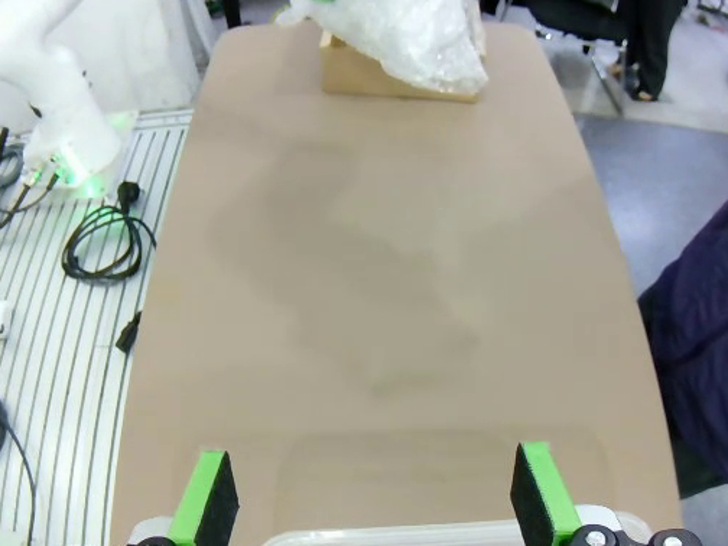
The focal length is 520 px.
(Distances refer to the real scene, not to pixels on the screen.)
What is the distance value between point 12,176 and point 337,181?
69.2 centimetres

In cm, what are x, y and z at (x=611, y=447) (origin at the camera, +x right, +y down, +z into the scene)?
(26.2, 18.0, 49.3)

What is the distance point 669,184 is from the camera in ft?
6.488

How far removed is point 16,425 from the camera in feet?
2.109

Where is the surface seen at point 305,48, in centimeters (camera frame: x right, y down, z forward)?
(-10.4, -40.1, 88.1)

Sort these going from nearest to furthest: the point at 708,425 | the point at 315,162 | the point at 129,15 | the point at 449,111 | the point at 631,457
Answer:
the point at 631,457, the point at 708,425, the point at 315,162, the point at 449,111, the point at 129,15

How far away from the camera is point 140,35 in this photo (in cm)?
174.8

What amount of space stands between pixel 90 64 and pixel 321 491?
199.9cm

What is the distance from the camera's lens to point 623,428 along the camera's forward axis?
503mm

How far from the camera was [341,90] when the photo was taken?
2.590 ft

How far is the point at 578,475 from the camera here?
477mm

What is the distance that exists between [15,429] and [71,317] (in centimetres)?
20.0

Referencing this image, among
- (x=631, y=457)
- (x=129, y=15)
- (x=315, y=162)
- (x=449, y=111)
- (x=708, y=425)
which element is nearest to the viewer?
(x=631, y=457)

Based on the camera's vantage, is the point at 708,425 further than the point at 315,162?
No

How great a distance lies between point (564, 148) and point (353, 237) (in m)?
0.355

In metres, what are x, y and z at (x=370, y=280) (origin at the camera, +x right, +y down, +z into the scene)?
(0.007, 0.009, 0.609)

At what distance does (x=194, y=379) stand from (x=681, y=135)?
2.488 m

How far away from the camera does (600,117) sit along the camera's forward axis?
7.221 feet

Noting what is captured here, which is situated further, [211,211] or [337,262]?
[211,211]

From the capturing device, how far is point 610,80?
2.380m

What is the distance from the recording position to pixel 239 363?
55.4 centimetres

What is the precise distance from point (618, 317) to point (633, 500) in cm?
21.9

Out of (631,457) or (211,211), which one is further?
(211,211)
